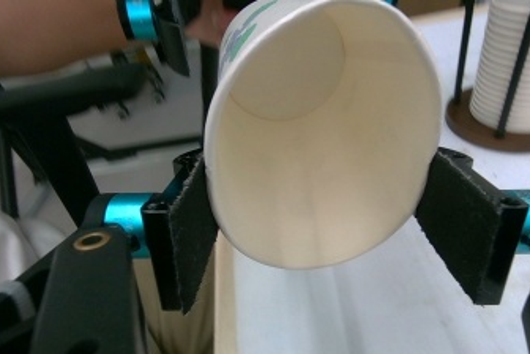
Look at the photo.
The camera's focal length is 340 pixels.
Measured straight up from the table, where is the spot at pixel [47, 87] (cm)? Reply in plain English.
Measured up from the table, the spot at pixel [47, 87] is at 6.3 cm.
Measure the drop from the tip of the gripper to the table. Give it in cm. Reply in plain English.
To bring its tips level with the table, the hand must descend 11.6 cm.
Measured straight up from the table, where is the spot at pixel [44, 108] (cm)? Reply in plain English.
Measured up from the table, the spot at pixel [44, 108] is at 4.7 cm.
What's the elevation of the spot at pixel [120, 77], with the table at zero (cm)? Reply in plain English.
The spot at pixel [120, 77] is 5.7 cm above the table.
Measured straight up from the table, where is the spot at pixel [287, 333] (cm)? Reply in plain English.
Measured up from the table, the spot at pixel [287, 333] is at 0.0 cm.
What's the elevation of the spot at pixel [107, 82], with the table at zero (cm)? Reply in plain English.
The spot at pixel [107, 82] is 5.7 cm above the table.
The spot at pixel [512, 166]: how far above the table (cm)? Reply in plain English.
Relative to the table, the height of the spot at pixel [512, 166] is 0.0 cm.
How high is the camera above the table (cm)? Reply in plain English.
The camera is 19.9 cm above the table.
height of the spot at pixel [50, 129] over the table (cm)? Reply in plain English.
The spot at pixel [50, 129] is 1.8 cm above the table.
